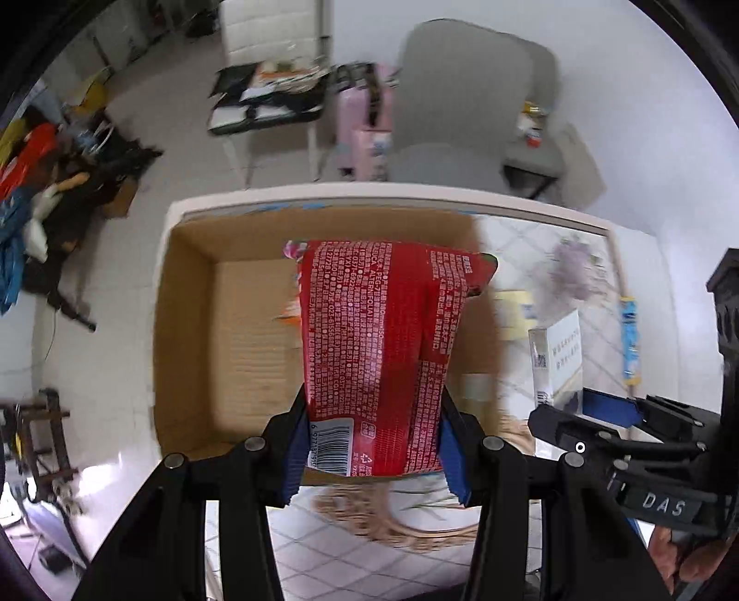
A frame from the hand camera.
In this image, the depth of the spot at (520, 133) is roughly 82.7 cm.
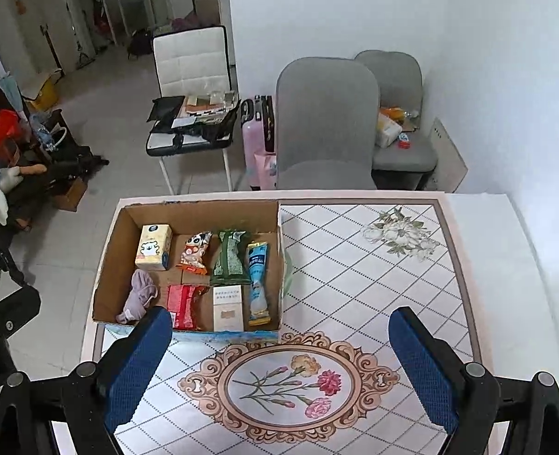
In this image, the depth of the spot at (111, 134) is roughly 207.0 cm.
